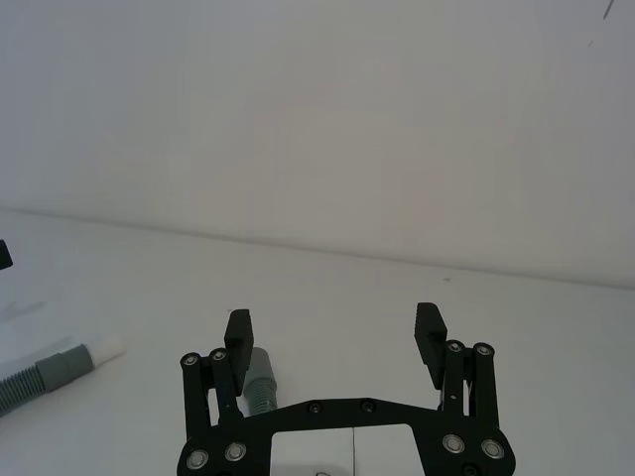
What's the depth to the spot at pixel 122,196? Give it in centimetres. Approximately 63.8cm
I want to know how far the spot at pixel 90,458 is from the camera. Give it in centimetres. Approximately 29.2cm
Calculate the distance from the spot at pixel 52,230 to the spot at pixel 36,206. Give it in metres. Approximately 0.134m
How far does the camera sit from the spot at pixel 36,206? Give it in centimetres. Approximately 66.8cm
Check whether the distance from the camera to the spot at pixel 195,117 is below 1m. Yep
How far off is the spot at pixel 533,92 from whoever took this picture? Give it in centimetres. Approximately 46.2cm
